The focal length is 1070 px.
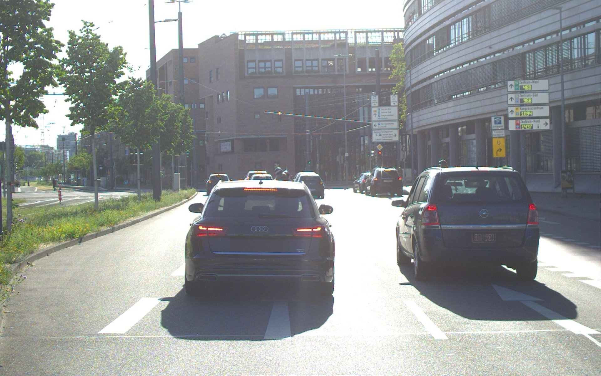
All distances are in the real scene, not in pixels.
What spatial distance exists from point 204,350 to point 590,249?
44.4ft

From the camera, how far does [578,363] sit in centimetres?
879

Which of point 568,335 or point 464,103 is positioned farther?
point 464,103

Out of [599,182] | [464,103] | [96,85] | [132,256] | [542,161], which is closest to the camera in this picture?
[132,256]

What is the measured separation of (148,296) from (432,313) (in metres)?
3.70

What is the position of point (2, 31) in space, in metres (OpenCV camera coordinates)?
(-5.43, -2.79, 19.70)

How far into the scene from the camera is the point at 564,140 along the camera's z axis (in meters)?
52.3

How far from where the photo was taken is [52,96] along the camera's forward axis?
23.2 metres

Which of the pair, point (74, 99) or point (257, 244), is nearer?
point (257, 244)

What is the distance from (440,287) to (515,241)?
4.01ft

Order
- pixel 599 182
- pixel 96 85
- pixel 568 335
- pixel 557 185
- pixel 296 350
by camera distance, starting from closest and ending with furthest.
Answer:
pixel 296 350, pixel 568 335, pixel 96 85, pixel 599 182, pixel 557 185

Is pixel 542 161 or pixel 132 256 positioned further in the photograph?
pixel 542 161

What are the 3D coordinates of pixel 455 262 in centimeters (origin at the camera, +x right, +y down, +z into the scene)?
(210, 104, 1436)

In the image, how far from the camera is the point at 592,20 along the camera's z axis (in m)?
47.5

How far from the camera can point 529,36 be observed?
5535 centimetres

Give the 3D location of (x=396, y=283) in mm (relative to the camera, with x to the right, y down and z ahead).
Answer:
(1408, 1407, 15351)

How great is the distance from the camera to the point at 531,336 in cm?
1024

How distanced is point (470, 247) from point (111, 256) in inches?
319

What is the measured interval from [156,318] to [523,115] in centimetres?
3731

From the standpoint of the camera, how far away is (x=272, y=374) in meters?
8.29

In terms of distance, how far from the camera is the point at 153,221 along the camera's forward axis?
32654mm

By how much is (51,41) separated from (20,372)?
1489 cm

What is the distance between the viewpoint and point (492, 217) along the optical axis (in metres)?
14.3
